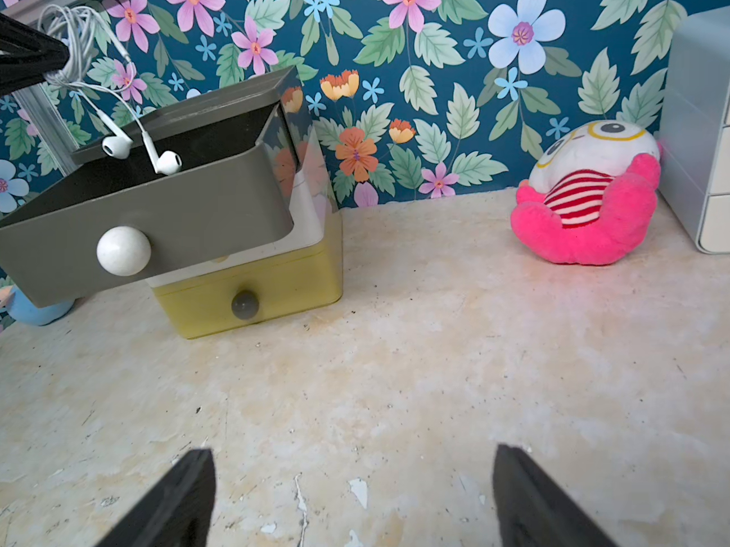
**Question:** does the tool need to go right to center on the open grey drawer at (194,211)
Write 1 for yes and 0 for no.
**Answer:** 0

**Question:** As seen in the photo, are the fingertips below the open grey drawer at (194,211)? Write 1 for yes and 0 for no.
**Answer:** 1

